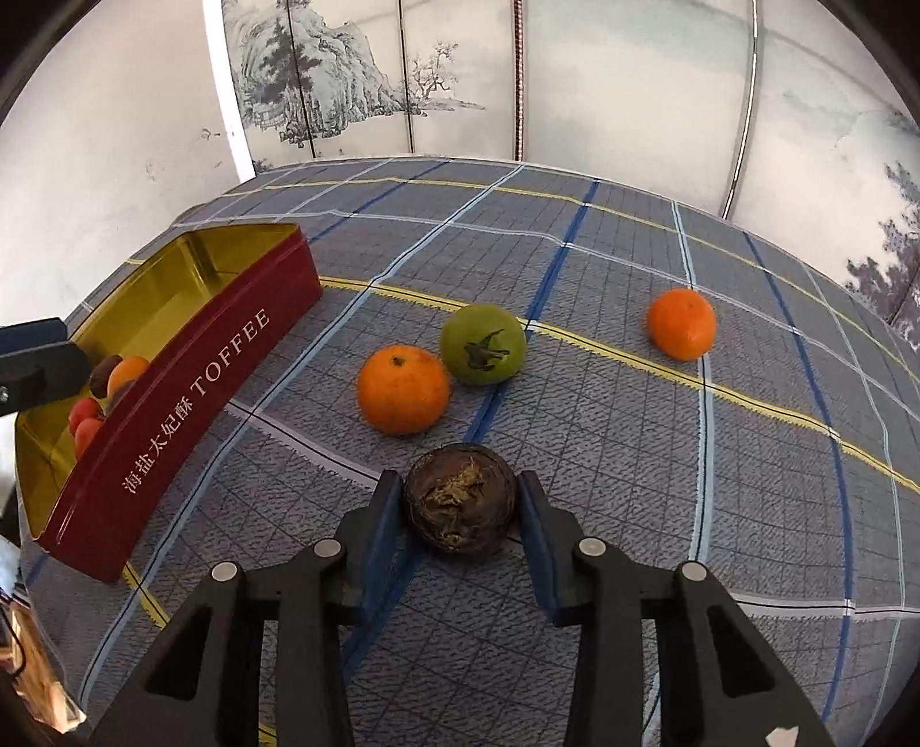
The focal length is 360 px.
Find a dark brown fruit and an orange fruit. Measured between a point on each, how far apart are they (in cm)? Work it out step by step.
Dark brown fruit: at (458, 491), depth ≈ 10.3 cm
Orange fruit: at (403, 385), depth ≈ 13.0 cm
Offset across the image ≈ 3.8 cm
Depth offset = 13.0 − 10.3 = 2.7 cm
Total distance = √(offset across the image² + depth offset²) = √(3.8² + 2.7²) = 4.7 cm
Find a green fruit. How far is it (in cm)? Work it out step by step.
Location: (483, 343)
Opposite edges: (440, 342), (525, 346)
Size in the image = √((525 − 440)² + (346 − 342)²) = 85 px
Actual size ≈ 3.6 cm
Distance = focal length × actual size / size in the image = 360 × 3.6 / 85 = 15.2 cm
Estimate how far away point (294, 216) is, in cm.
32.9
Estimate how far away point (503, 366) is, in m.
0.143
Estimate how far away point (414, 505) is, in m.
0.106
